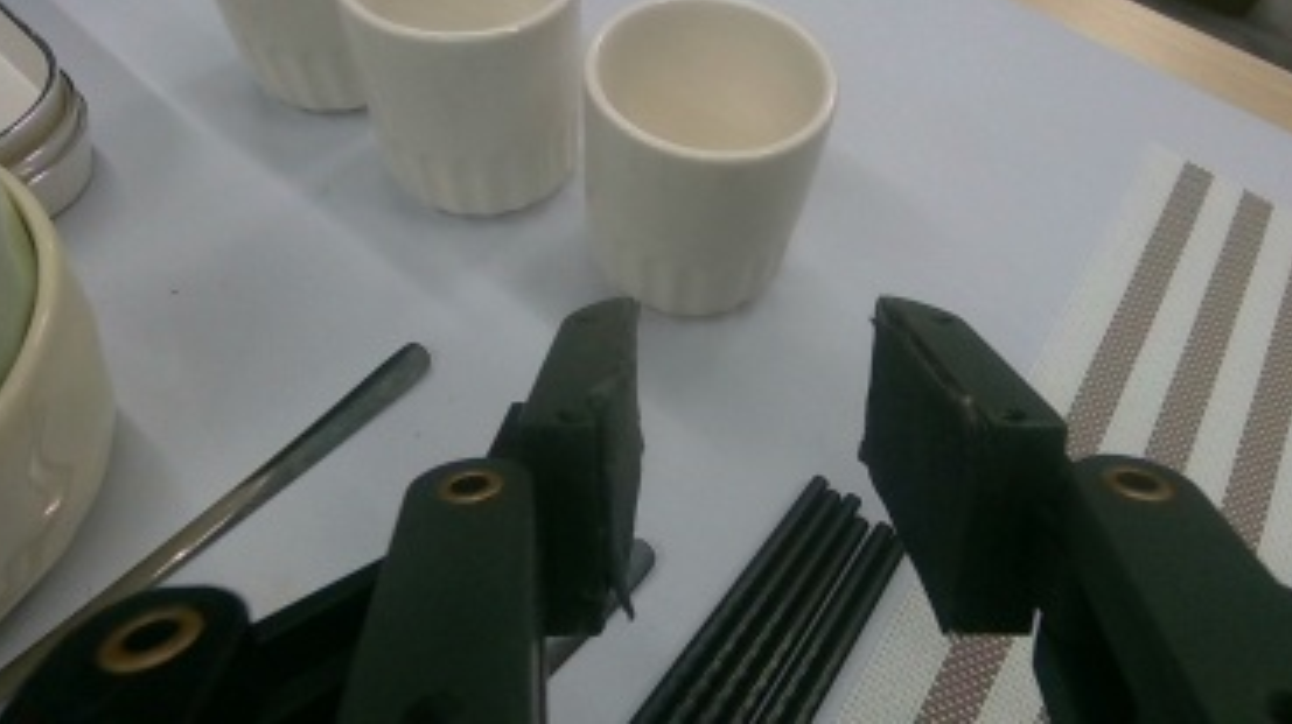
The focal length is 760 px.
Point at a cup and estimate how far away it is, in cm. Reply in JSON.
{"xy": [709, 78], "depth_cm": 21.5}
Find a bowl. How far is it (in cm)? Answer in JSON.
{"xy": [22, 470], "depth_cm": 13.2}
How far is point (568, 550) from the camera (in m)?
0.074
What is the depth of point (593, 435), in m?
0.073
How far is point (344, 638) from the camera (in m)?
0.064
